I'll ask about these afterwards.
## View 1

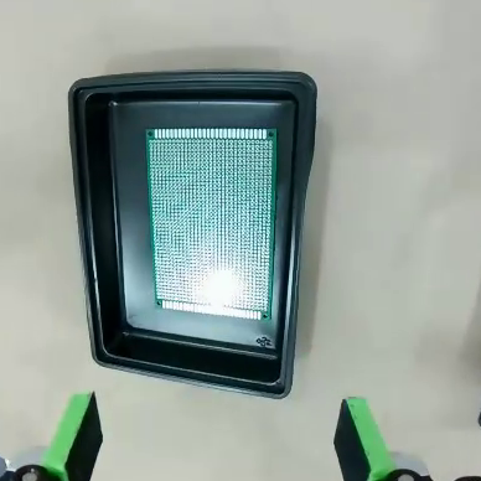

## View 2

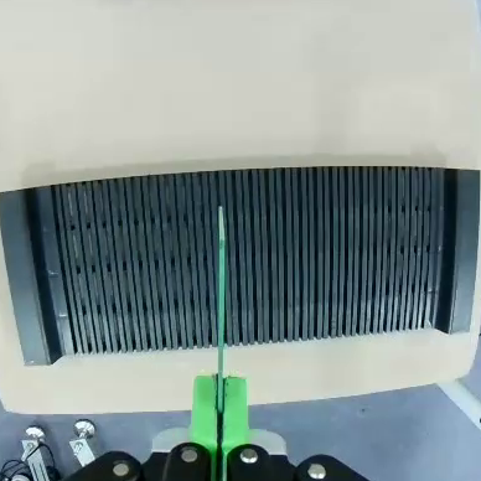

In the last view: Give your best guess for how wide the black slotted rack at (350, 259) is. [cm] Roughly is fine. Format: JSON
{"result_cm": 18}

